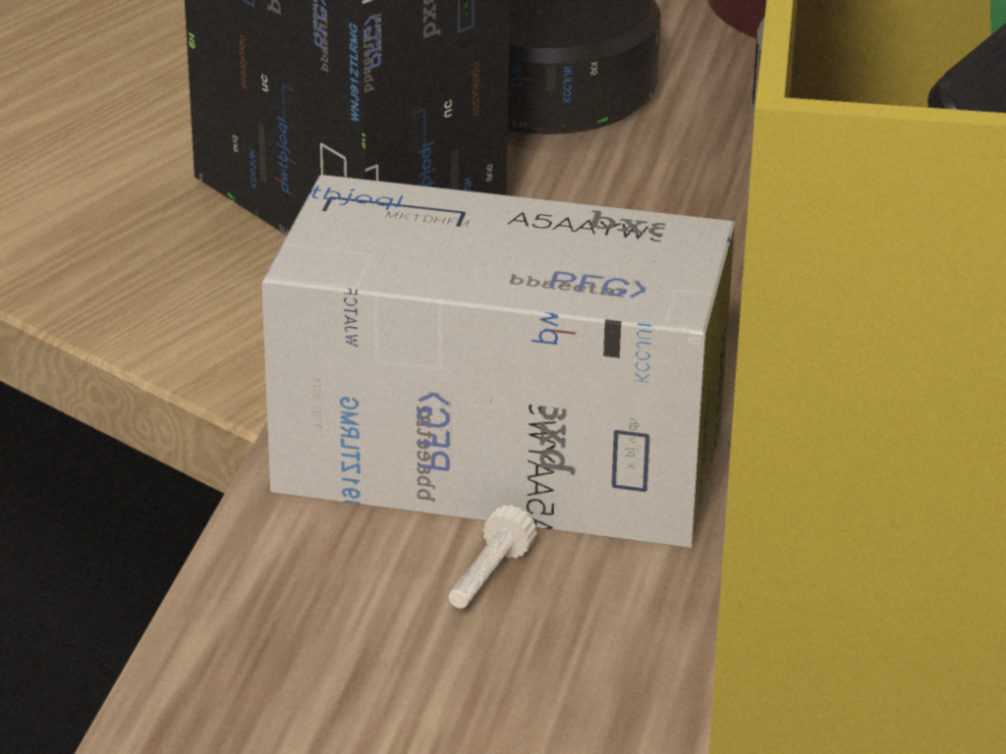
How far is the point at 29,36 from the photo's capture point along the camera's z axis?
1059mm

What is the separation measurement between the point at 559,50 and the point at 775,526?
1.349 ft

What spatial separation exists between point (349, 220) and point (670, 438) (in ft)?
0.38

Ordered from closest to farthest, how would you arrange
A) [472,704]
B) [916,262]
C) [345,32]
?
[916,262], [472,704], [345,32]

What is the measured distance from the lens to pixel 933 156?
541mm

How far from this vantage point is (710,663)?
74.1 cm

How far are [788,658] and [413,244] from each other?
215 millimetres

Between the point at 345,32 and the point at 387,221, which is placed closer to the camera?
the point at 387,221

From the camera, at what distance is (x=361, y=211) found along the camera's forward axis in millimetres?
796

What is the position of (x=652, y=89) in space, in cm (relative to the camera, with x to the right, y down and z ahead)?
(5.6, -10.7, 101.2)

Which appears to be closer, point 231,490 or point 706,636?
point 706,636

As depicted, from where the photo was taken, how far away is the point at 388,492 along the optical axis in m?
0.80

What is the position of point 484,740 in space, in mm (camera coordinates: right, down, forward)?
(-5, 96, 713)

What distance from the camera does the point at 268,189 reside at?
0.93 m

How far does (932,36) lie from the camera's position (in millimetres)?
935

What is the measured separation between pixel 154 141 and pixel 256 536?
247mm

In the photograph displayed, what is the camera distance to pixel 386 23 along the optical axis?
2.808ft
